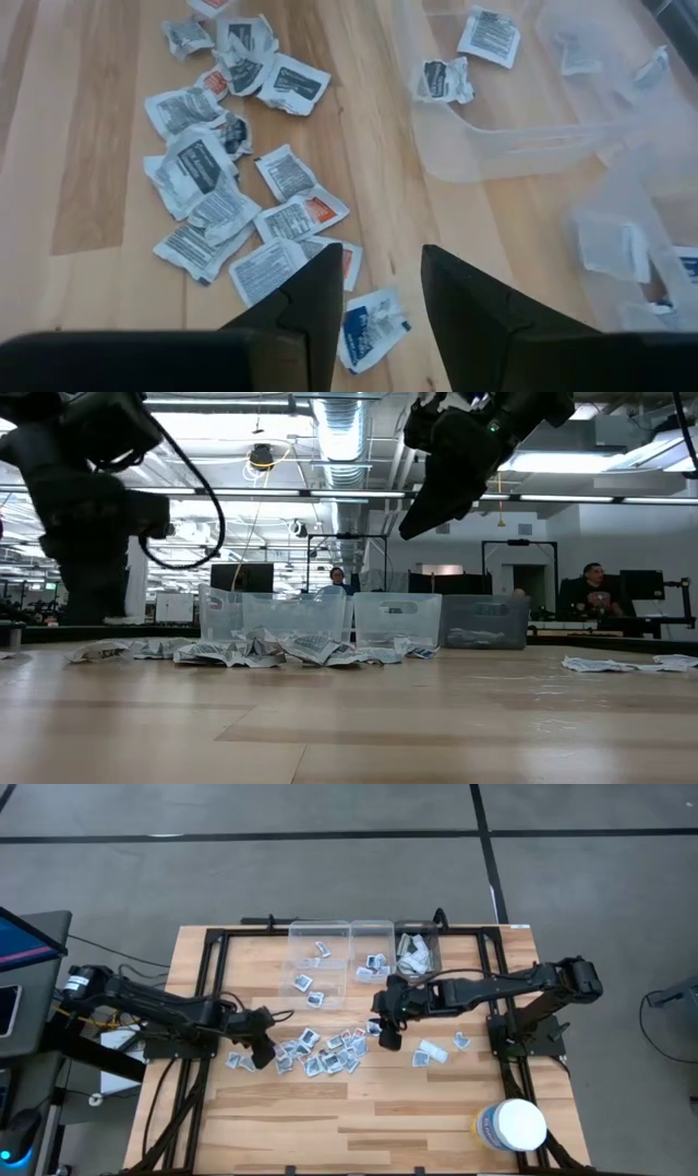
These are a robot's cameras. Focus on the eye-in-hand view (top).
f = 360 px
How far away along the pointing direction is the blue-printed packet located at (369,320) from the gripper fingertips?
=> 8.7 cm.
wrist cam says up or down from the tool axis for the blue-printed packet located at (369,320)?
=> Down.
